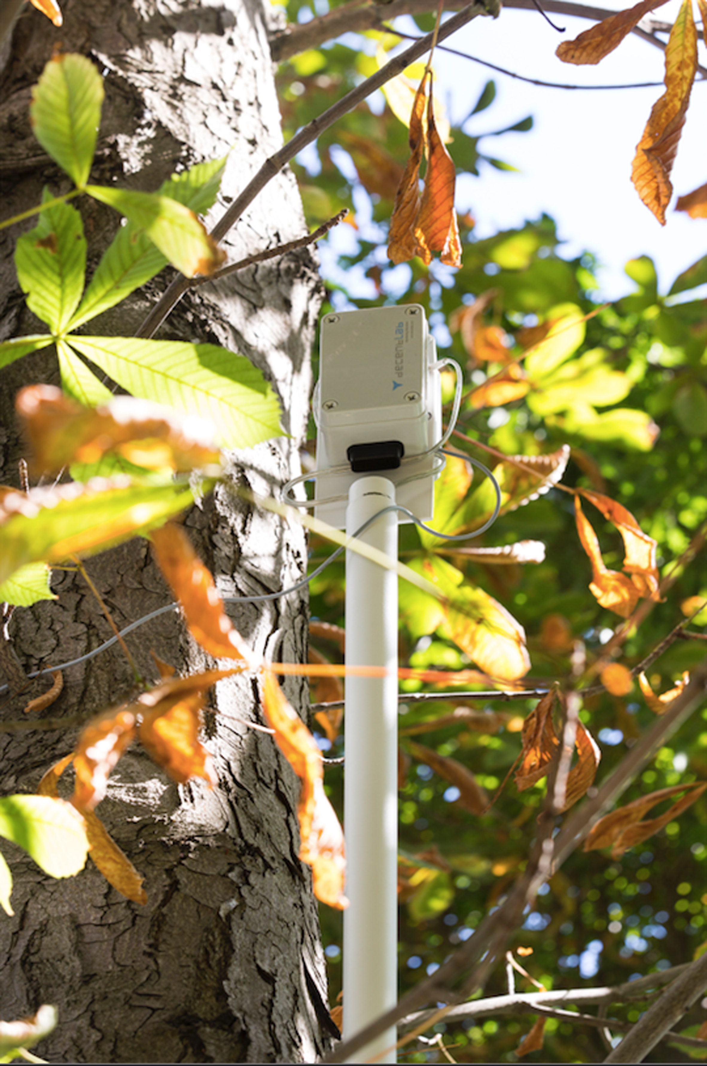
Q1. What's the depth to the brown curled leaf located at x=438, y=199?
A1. 89cm

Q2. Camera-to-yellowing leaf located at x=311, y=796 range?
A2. 65cm

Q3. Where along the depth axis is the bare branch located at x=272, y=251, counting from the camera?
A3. 75cm

